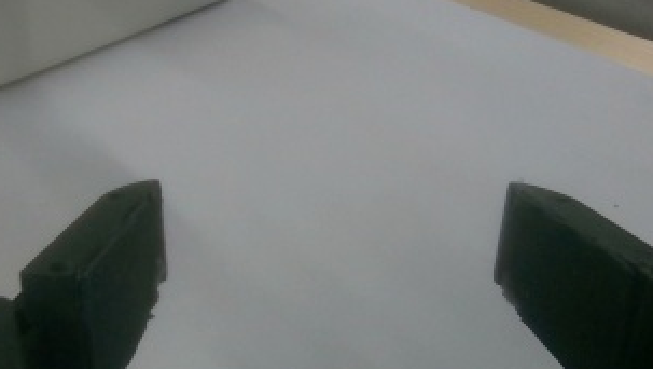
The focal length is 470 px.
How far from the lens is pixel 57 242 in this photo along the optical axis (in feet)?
0.227

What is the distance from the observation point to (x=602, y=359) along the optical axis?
0.074 meters

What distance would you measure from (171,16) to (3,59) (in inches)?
5.00

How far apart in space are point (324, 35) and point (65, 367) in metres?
0.338

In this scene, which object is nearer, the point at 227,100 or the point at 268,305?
the point at 268,305

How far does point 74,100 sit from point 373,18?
240mm

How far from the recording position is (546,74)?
0.342 metres

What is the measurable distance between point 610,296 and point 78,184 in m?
0.253

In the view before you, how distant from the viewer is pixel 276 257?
0.224 m

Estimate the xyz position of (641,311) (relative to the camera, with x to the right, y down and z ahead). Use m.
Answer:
(0.043, 0.018, 0.068)

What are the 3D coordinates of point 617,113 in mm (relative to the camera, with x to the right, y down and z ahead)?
(186, -46, 315)

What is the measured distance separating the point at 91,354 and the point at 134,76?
0.293 m

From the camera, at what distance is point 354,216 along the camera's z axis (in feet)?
0.801

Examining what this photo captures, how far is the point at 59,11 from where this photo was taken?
299 millimetres

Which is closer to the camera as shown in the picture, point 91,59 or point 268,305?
point 268,305

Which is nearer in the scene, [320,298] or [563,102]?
[320,298]

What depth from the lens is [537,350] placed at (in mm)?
201

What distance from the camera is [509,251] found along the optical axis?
9.6 centimetres

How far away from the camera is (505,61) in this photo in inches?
13.84

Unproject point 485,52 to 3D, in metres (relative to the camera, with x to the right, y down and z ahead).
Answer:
(0.118, -0.098, 0.358)

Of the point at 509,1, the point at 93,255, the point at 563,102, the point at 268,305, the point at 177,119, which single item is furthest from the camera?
the point at 509,1

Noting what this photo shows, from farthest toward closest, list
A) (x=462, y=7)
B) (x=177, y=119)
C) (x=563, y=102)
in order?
1. (x=462, y=7)
2. (x=563, y=102)
3. (x=177, y=119)

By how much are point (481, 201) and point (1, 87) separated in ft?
1.050
